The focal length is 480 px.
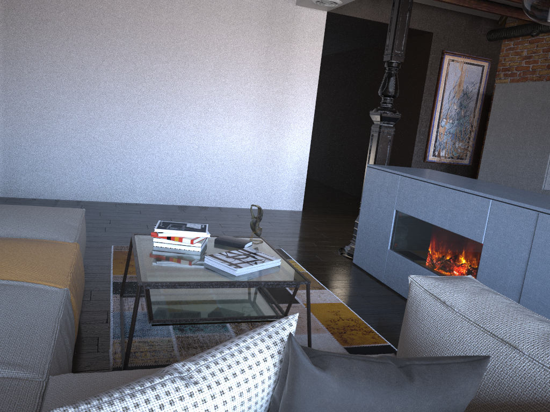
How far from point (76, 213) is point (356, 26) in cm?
463

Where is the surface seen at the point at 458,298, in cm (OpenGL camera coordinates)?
(56, -27, -144)

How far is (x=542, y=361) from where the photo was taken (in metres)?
1.12

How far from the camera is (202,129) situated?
17.9ft

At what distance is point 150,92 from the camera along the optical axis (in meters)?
5.20

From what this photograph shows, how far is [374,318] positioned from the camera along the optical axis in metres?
2.87

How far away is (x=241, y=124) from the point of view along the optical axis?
559 centimetres

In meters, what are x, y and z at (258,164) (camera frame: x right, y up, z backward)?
(-0.20, 0.54, -5.76)

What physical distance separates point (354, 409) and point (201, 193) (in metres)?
4.97

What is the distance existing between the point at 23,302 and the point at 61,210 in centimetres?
161

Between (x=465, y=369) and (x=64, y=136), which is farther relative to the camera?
(x=64, y=136)

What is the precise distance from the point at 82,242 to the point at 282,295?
127cm

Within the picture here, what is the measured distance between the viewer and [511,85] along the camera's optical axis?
540 centimetres

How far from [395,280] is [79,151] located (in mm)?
3597

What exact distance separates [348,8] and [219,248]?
4.26 m

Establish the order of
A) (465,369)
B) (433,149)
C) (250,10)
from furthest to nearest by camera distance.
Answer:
(433,149), (250,10), (465,369)

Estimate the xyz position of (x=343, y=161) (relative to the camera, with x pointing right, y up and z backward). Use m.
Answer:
(1.20, 0.84, -8.33)

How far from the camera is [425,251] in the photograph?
3105 mm

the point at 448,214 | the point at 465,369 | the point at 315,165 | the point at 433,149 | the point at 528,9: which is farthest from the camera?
the point at 315,165

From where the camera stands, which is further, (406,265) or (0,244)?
(406,265)

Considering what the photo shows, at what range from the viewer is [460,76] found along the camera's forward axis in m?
6.32

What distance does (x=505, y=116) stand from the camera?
5453mm

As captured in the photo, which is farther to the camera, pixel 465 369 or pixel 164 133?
pixel 164 133
